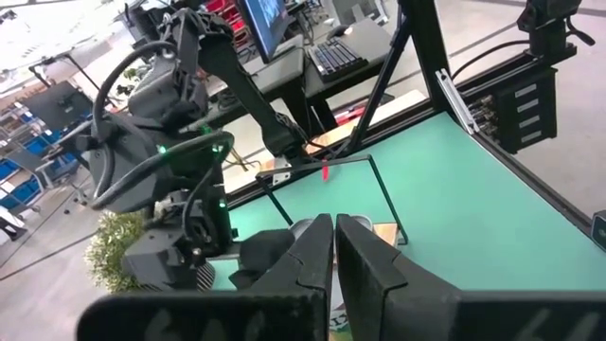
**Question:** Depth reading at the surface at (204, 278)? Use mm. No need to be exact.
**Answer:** About 618 mm from the camera.

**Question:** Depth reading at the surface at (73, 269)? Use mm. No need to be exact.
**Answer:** About 3089 mm from the camera.

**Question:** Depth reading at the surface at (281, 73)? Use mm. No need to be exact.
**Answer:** About 1089 mm from the camera.

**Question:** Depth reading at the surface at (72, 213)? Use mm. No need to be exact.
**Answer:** About 4533 mm from the camera.

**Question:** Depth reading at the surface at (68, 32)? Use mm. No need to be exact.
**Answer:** About 4365 mm from the camera.

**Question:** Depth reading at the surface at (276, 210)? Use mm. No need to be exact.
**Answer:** About 721 mm from the camera.

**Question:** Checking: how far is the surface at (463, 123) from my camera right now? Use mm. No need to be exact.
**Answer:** That's 620 mm.

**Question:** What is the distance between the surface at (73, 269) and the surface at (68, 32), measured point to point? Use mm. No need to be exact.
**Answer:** About 3427 mm apart.

